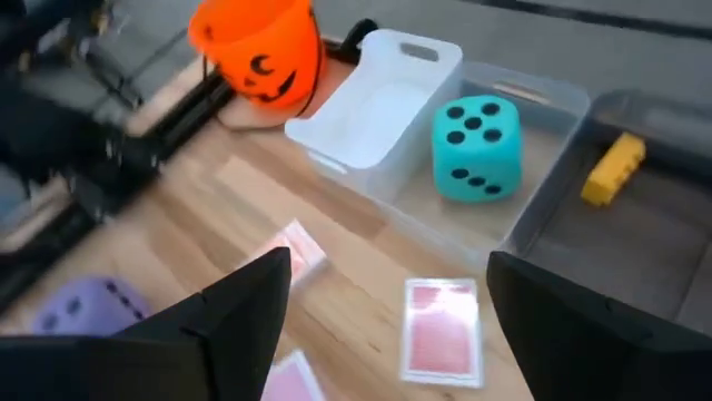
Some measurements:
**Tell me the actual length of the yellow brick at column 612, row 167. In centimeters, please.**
7.6 centimeters

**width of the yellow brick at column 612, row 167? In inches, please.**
1.3 inches

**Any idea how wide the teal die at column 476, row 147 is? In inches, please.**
3.1 inches

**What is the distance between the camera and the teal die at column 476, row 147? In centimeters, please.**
32.5 centimeters

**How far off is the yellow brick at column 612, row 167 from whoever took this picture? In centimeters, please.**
33.4 centimeters

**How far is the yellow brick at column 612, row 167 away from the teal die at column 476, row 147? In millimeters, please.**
132 millimeters

